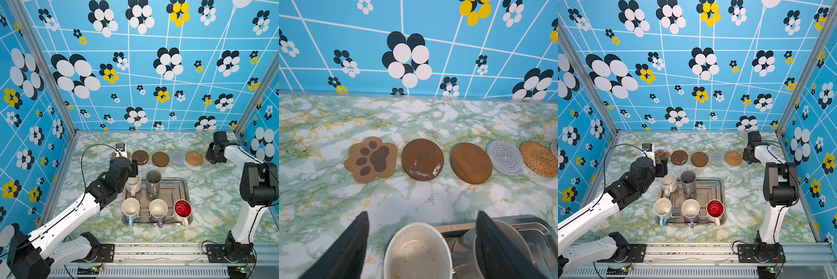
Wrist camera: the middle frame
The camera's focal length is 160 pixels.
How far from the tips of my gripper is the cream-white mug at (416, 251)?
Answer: 9.6 inches
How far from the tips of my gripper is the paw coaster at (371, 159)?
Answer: 12.4 inches
